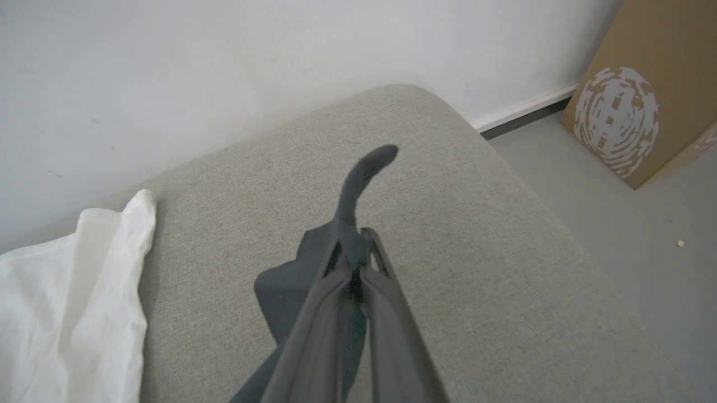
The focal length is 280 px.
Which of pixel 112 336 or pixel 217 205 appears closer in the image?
pixel 112 336

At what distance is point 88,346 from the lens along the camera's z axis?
0.220 meters

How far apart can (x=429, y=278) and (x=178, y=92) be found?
0.415 m

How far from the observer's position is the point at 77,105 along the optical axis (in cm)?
35.4

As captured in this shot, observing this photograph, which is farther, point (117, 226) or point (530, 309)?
point (117, 226)

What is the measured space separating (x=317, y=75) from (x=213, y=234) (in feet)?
0.978

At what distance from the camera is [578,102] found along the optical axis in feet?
2.008

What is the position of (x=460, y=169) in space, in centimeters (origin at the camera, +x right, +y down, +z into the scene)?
(10.1, -3.0, 26.9)

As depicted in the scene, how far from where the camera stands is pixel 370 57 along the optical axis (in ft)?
1.447

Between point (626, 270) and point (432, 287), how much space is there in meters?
0.510

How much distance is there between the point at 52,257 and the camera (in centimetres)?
29.2

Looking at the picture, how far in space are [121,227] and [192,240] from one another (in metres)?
0.100

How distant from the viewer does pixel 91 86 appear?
34.2 centimetres

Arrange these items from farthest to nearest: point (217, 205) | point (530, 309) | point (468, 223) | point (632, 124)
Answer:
point (632, 124)
point (217, 205)
point (468, 223)
point (530, 309)

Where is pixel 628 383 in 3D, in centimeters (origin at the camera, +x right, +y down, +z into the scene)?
(17.1, 11.5, 16.2)

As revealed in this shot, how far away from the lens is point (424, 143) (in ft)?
0.969

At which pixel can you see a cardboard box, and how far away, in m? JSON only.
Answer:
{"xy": [633, 101], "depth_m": 0.499}

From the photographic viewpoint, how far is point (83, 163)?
41.9 centimetres
